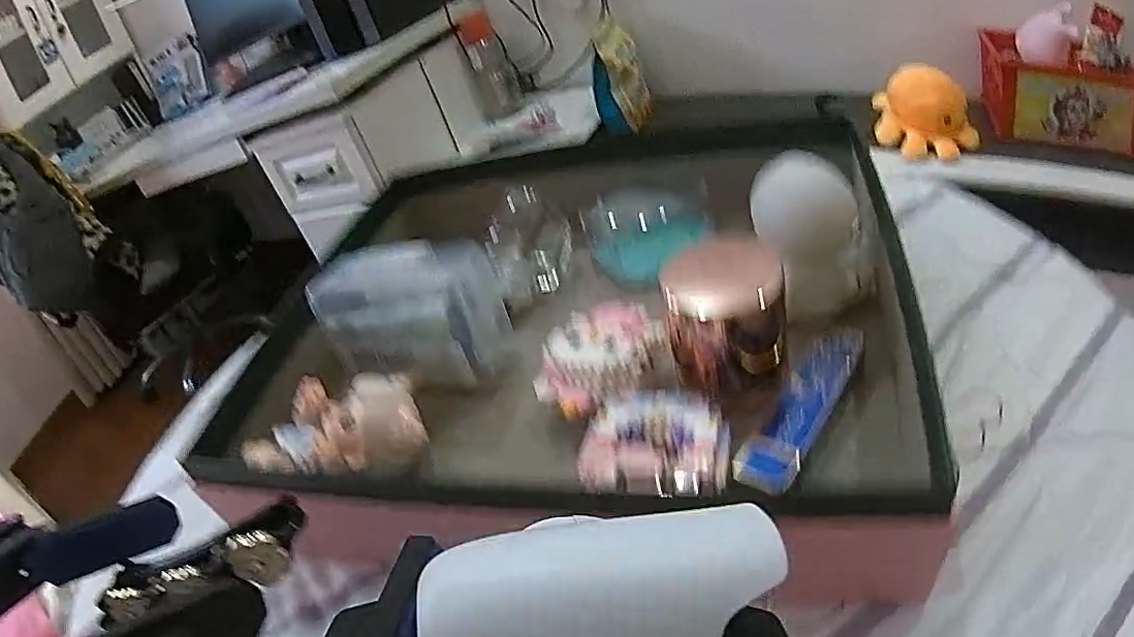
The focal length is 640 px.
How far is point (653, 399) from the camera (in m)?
0.225
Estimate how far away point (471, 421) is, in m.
0.279
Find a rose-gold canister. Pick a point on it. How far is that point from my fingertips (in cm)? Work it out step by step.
Where the fingertips would meet: at (557, 573), depth ≈ 12.9 cm
Rose-gold canister: at (721, 288), depth ≈ 21.2 cm
Ahead = object depth − fingertip depth = 21.2 − 12.9 = 8.3 cm
Right of the fingertips ≈ 5.7 cm
Down from the fingertips ≈ -7.4 cm
Distance = √(ahead² + right² + down²) = √(8.3² + 5.7² + (-7.4)²) = 12.5 cm
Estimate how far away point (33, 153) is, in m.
1.212
